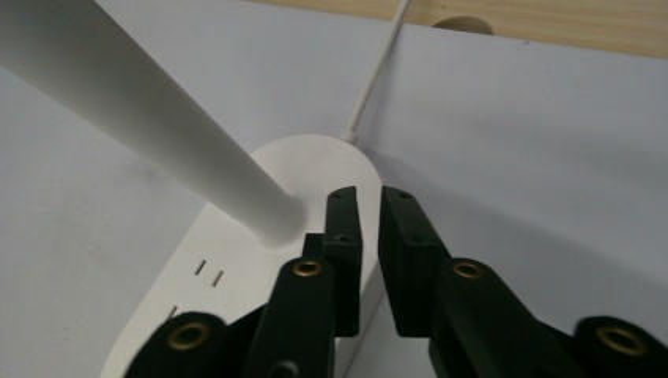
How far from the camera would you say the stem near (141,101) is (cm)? 8.0 cm
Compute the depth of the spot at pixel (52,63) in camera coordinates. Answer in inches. 2.7 in
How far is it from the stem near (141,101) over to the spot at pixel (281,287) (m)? 0.055 m
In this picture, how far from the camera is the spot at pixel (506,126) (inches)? 6.9 in
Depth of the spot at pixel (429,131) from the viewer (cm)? 18.8 cm
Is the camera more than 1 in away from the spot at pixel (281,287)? yes
